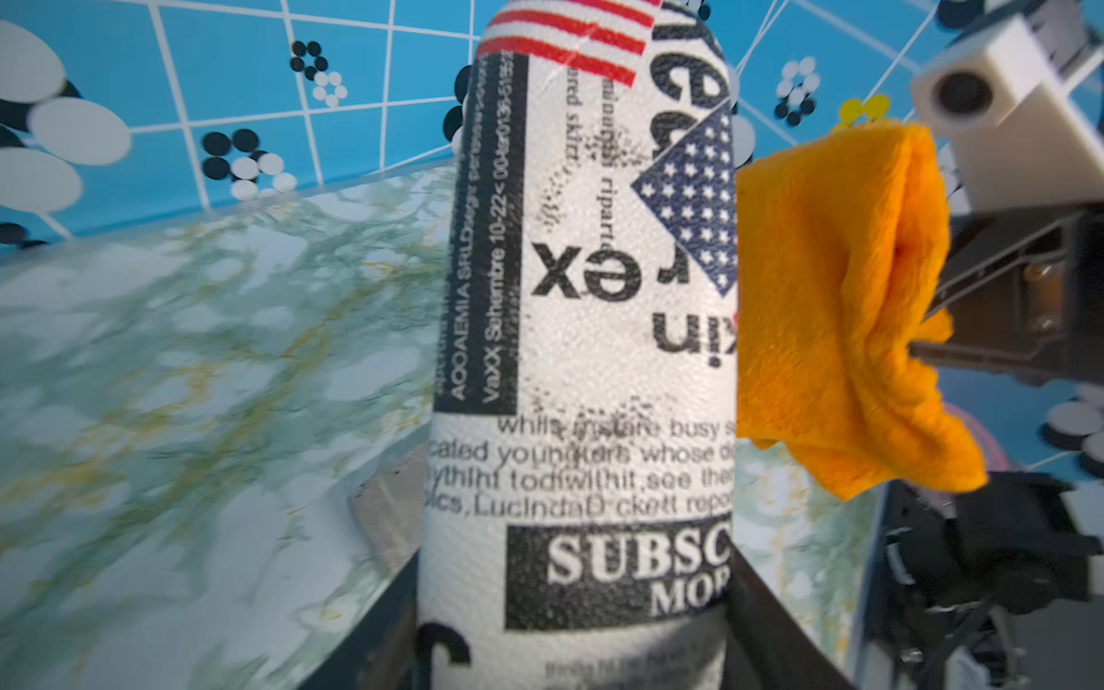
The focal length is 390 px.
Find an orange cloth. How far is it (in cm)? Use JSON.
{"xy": [845, 238], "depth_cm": 13.7}
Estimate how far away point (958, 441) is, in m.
0.141
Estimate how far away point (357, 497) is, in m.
0.299
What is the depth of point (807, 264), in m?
0.151
